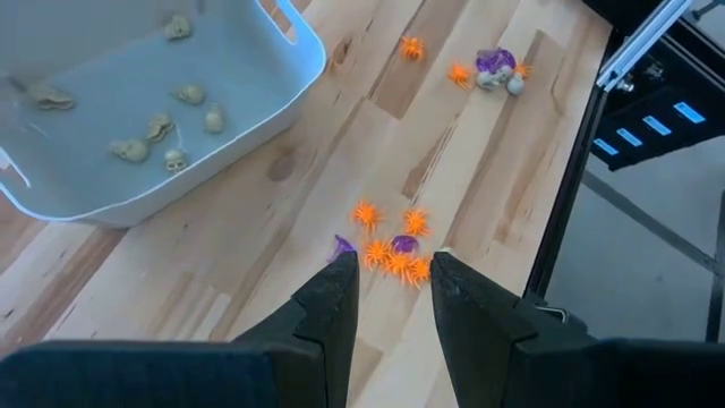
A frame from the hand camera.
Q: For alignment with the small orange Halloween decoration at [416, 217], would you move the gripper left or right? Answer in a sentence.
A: To reach the small orange Halloween decoration at [416, 217], the hand has to go right.
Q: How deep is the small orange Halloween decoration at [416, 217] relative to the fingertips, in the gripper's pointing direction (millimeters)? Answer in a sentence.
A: Measured along the approach axis, the fingertips are short of the small orange Halloween decoration at [416, 217] by 212 millimeters.
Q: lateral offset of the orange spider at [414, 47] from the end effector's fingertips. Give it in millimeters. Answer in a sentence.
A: The side offset from the fingertips to the orange spider at [414, 47] works out to 39 millimeters right.
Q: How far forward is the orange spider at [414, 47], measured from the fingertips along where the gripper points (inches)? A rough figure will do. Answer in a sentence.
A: To be level with the orange spider at [414, 47], the gripper must still advance 12 inches.
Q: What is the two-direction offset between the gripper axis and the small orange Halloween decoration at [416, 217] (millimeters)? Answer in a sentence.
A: Aligning the claw with the small orange Halloween decoration at [416, 217] in the gripper's frame takes 35 millimeters right and 66 millimeters down.
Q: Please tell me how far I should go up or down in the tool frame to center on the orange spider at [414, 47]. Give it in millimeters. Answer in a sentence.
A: The gripper's vertical error to the orange spider at [414, 47], expressed in its own frame, is 81 millimeters up.
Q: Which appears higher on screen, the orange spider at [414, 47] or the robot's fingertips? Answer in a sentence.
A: In the photo, the orange spider at [414, 47] appears higher than the robot's fingertips.
